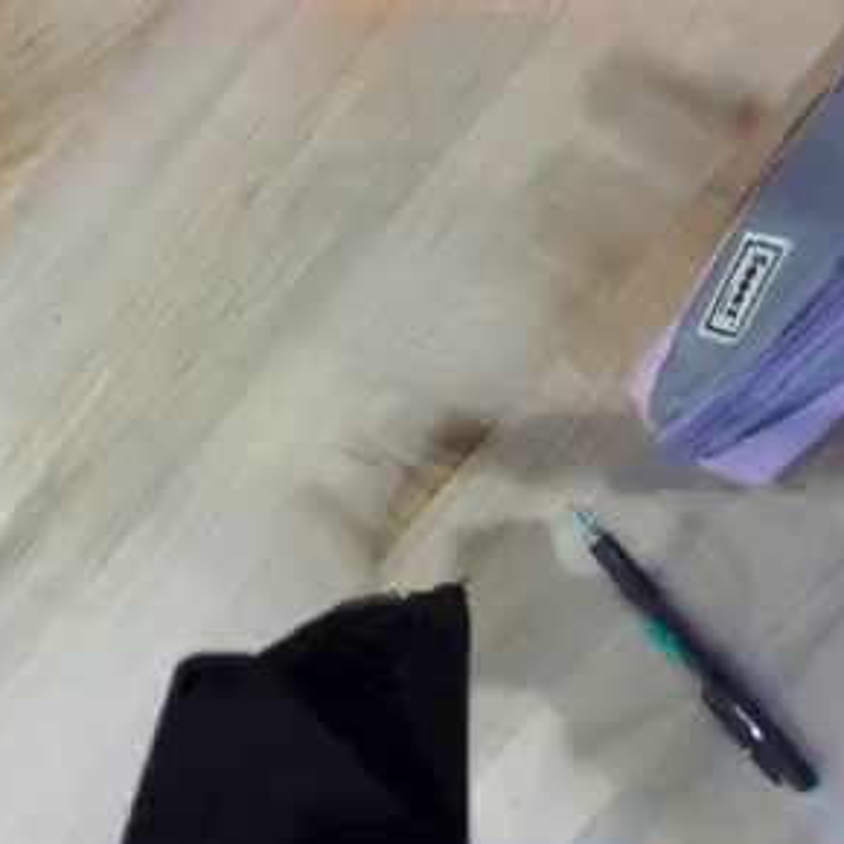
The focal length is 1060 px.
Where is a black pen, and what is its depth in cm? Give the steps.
Location: (743, 714)
Endpoints: (573, 515), (804, 789)
Apparent span = √((804 − 573)² + (789 − 515)²) = 358 px
True span ≈ 14.0 cm
Distance from the camera = focal length × true span / apparent span = 1060 × 14.0 / 358 = 41.5 cm
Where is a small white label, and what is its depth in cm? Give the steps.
Location: (761, 251)
Endpoints: (713, 338), (770, 237)
Apparent span = √((770 − 713)² + (338 − 237)²) = 116 px
True span ≈ 3.9 cm
Distance from the camera = focal length × true span / apparent span = 1060 × 3.9 / 116 = 35.6 cm
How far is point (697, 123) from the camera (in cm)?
42.7
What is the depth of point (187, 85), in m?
0.457
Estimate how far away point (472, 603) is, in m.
0.441
